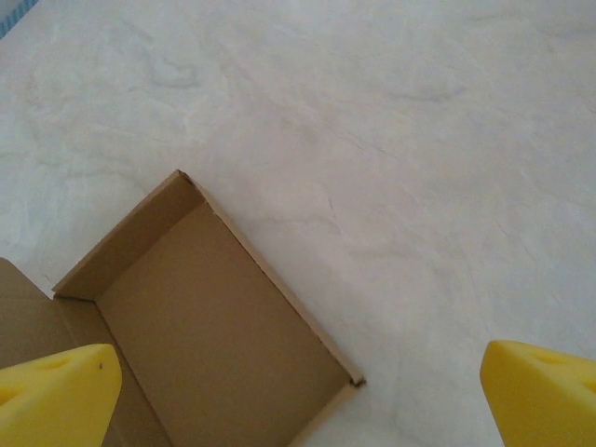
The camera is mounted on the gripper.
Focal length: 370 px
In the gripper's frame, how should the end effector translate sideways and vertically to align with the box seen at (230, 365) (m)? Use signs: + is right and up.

(-0.048, -0.138)

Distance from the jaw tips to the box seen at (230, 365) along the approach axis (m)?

0.126

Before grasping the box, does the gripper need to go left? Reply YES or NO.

YES

